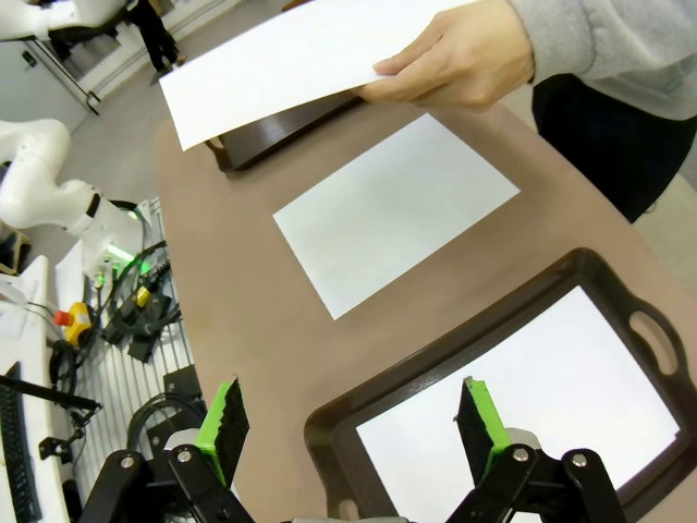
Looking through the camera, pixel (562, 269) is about 398mm away.
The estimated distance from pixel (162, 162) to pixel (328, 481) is 712mm.
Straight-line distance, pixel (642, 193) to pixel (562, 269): 376mm.
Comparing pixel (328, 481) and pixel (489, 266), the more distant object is pixel (489, 266).
